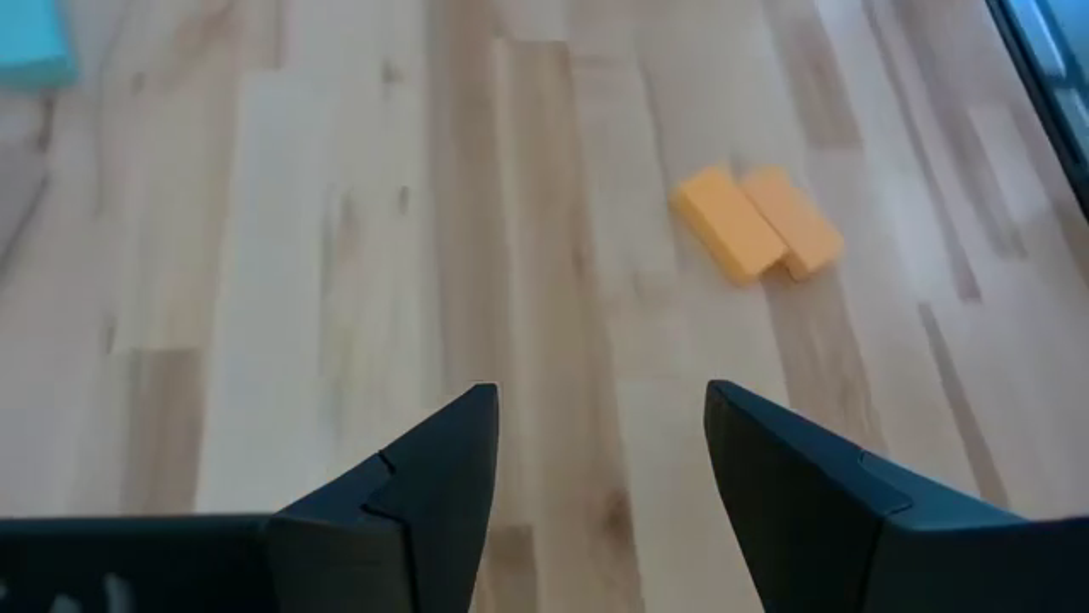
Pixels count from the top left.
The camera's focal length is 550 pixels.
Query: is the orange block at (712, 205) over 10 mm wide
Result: Yes
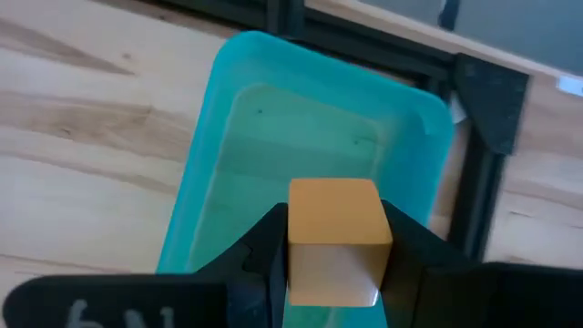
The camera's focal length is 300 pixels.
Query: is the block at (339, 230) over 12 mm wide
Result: Yes
